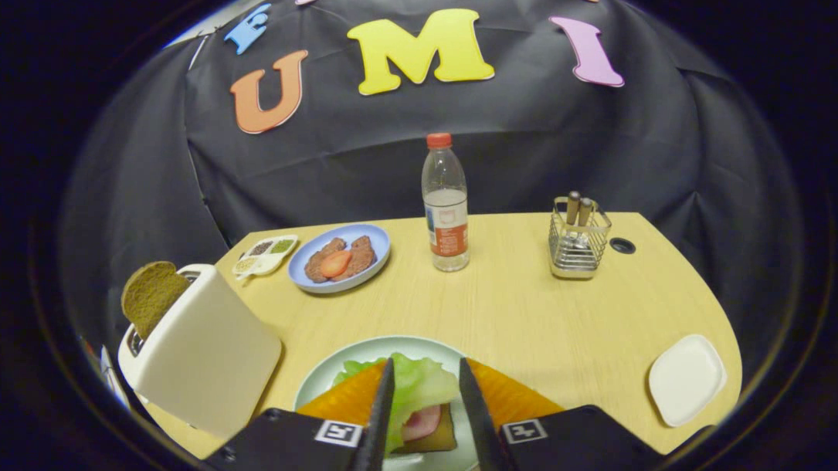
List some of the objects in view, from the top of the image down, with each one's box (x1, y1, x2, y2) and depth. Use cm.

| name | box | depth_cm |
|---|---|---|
| clear plastic bottle | [422, 133, 469, 272] | 32.5 |
| metal wire basket | [548, 196, 612, 279] | 34.3 |
| blue plate | [288, 223, 391, 293] | 49.0 |
| brown meat patty | [333, 235, 376, 281] | 44.5 |
| brown meat patty | [304, 238, 346, 283] | 42.9 |

